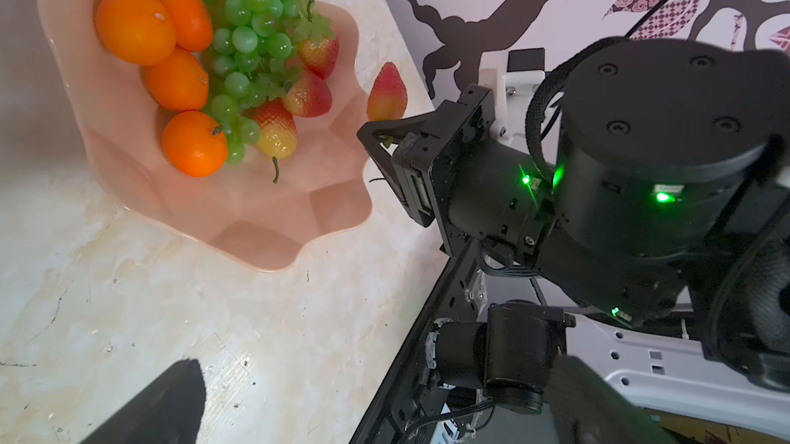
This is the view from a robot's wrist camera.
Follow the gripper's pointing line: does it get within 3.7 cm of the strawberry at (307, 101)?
no

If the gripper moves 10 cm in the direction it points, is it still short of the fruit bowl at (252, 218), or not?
yes

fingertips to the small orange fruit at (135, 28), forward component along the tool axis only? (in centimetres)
Along where the gripper points, the separation between its tips and the small orange fruit at (135, 28) is 16.2 cm.

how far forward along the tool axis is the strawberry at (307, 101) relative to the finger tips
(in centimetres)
The forward distance from the fingertips along the tool axis to the strawberry at (307, 101) is 24.1 cm.

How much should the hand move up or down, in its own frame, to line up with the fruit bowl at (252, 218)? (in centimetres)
The up/down move of the end effector in its own frame that lines it up with the fruit bowl at (252, 218) is 6.3 cm down.

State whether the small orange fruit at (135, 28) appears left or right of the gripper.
Relative to the end effector, the small orange fruit at (135, 28) falls on the left.

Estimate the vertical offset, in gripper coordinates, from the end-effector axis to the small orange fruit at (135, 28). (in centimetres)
The up/down offset of the small orange fruit at (135, 28) from the tool axis, in the end effector's frame, is 6.3 cm up.

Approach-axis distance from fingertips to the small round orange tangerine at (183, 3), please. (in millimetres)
Only counting the approach direction, the small round orange tangerine at (183, 3) is forward of the fingertip plane by 203 mm.

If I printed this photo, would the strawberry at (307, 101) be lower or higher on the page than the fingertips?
The strawberry at (307, 101) is higher in the photo.

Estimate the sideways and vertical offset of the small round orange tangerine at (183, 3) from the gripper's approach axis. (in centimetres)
Aligning the claw with the small round orange tangerine at (183, 3) in the gripper's frame takes 12.4 cm to the left and 7.3 cm up.

